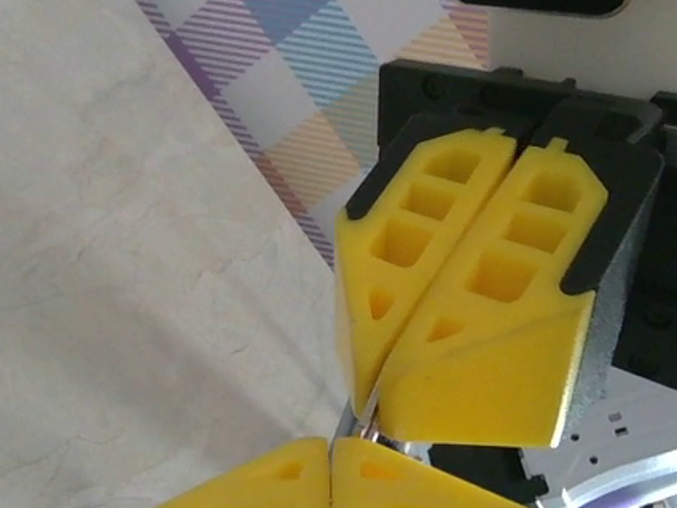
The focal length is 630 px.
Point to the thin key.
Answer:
(356, 422)

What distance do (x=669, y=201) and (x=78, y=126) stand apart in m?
0.434

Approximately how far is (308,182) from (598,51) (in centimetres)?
62.1

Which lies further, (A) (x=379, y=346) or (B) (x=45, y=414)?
(B) (x=45, y=414)

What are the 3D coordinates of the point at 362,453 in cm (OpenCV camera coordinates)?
(0.3, 2.7, 8.5)

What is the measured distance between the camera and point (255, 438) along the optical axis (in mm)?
457

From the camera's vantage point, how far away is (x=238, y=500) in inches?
2.86

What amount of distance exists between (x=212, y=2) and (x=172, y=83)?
142mm

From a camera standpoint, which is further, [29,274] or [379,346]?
[29,274]

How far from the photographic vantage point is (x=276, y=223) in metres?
0.655

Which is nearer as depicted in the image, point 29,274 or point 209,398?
point 29,274

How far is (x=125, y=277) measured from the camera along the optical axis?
43.0 centimetres

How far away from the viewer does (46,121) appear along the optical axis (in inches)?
17.49

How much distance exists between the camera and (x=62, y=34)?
514 mm

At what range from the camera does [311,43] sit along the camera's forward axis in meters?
0.701

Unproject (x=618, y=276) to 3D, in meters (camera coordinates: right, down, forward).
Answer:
(0.051, 0.004, 0.115)

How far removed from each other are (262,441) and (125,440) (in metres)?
0.124

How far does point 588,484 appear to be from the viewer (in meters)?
0.417
